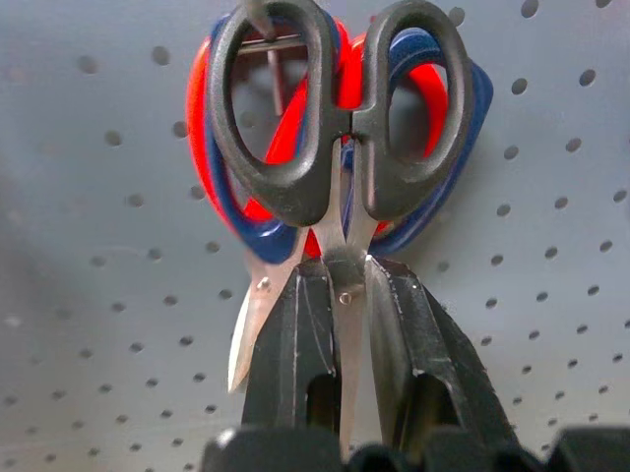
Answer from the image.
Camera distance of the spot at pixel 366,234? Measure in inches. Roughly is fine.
4 inches

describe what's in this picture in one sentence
a black gripper is reaching up to scissors with black, blue and red handles that hang from a metal hook on a grey pegboard.

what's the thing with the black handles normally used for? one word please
cutting

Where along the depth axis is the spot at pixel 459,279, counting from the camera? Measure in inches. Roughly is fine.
7 inches

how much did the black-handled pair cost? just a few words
can't tell from the photo

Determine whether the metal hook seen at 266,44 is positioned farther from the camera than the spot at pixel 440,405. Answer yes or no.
Yes

